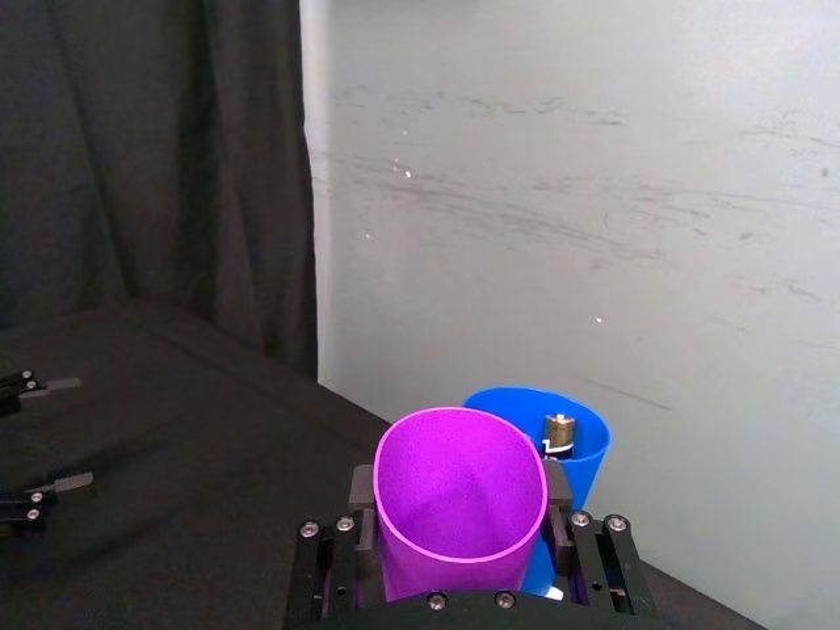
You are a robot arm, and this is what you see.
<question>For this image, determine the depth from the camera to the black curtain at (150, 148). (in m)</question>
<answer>0.719 m</answer>
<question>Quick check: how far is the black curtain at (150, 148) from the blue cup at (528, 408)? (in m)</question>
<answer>0.693 m</answer>
